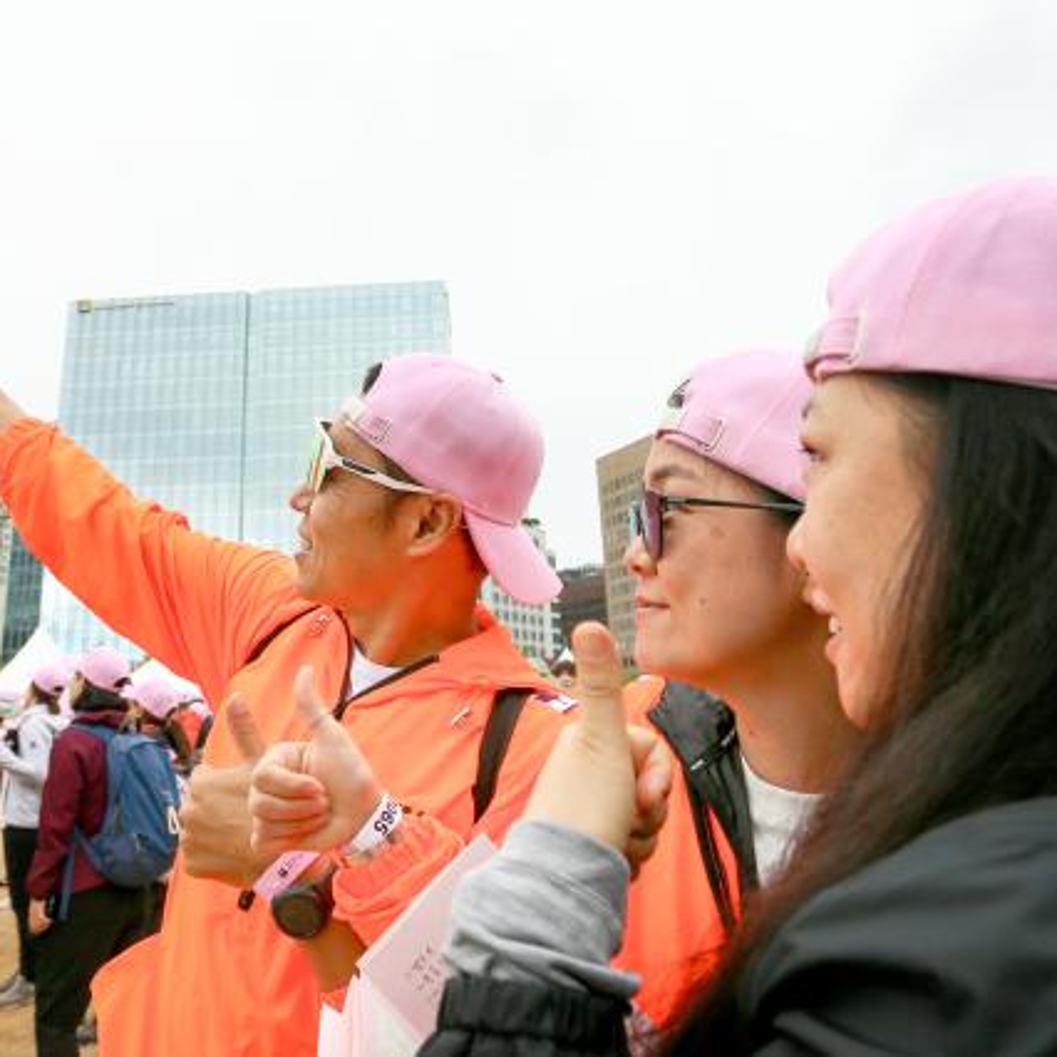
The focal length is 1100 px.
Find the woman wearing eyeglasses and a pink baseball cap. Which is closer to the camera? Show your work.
Woman wearing eyeglasses: at (723, 666), depth ≈ 90.8 cm
Pink baseball cap: at (465, 455), depth ≈ 106.2 cm
Depths: 90.8 < 106.2
Closer to the camera: woman wearing eyeglasses
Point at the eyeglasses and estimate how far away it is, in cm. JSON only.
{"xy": [663, 504], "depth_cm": 96.9}
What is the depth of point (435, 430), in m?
1.056
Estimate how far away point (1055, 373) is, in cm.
49.1
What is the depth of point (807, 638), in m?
0.923
